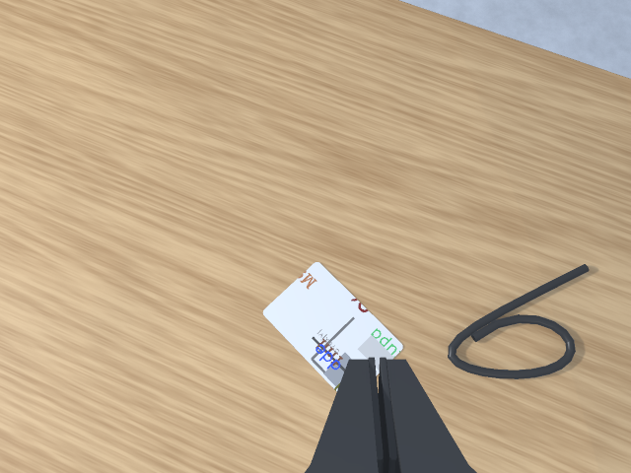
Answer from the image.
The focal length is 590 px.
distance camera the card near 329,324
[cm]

40.2 centimetres

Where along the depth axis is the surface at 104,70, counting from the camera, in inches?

18.8 inches

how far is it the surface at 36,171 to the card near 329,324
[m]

0.250 metres

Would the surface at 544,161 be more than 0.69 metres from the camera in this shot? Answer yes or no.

No

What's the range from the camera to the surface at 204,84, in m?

0.470 metres

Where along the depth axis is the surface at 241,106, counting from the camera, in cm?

46.2 centimetres

